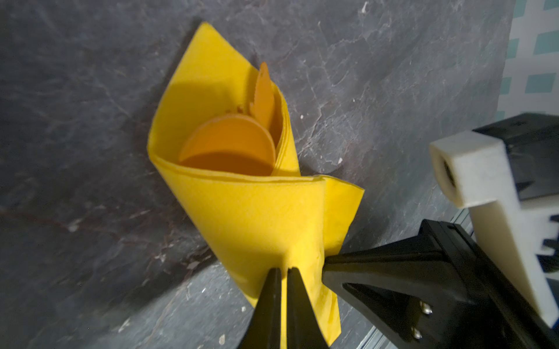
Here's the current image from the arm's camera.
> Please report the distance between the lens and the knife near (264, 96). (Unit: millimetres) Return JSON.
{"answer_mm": 95}
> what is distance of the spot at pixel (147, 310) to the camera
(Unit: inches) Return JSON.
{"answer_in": 3.5}
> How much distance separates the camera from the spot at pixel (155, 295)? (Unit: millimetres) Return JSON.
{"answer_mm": 90}
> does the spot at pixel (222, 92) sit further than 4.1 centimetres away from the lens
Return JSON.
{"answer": true}
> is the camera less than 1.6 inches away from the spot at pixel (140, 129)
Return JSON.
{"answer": false}
